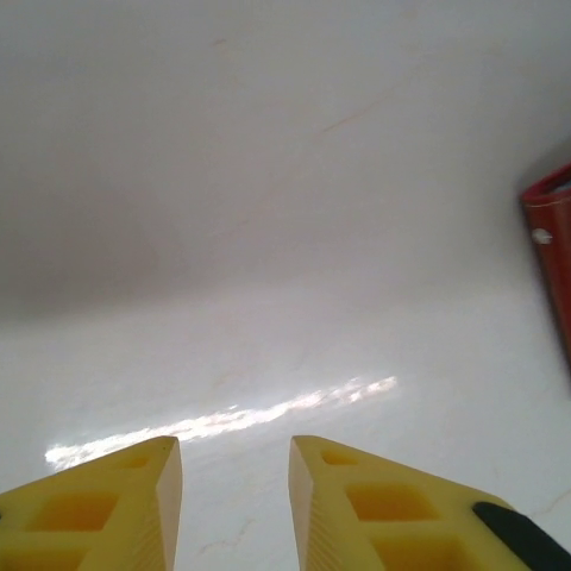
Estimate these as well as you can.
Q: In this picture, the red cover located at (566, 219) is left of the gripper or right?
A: Right
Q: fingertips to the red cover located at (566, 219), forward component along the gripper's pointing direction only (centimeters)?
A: Approx. 9.5cm
